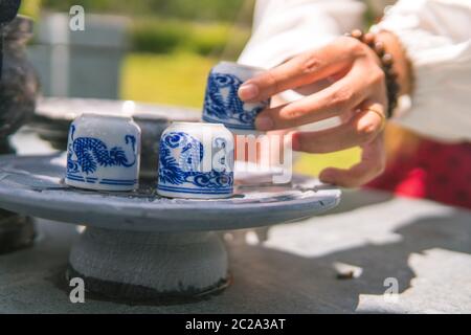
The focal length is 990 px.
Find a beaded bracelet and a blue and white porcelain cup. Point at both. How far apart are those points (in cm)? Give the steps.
Beaded bracelet: pixel (384, 66), depth ≈ 73.6 cm
Blue and white porcelain cup: pixel (196, 161), depth ≈ 61.5 cm
Difference across the image ≈ 15.3 cm
Depth difference = 73.6 − 61.5 = 12.1 cm
Straight-line distance = √(difference across the image² + depth difference²) = √(15.3² + 12.1²) = 19.5 cm
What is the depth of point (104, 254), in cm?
63.6
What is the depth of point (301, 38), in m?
0.794
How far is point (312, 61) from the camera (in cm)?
68.5
